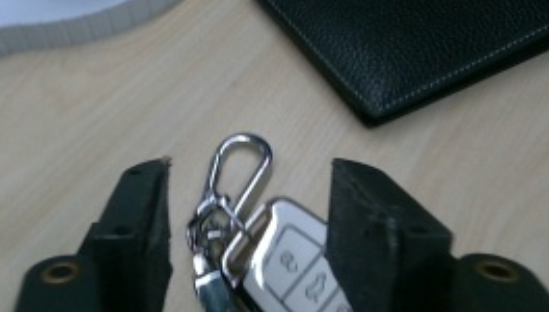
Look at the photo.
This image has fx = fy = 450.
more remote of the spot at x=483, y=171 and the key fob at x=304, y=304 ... The spot at x=483, y=171
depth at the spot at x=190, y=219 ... 16 cm
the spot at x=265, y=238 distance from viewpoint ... 14 cm
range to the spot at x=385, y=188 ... 9 cm
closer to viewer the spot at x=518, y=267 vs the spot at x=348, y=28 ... The spot at x=518, y=267
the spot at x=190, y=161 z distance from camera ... 18 cm
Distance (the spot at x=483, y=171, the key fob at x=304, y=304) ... 9 cm
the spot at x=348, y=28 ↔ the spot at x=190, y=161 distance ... 9 cm
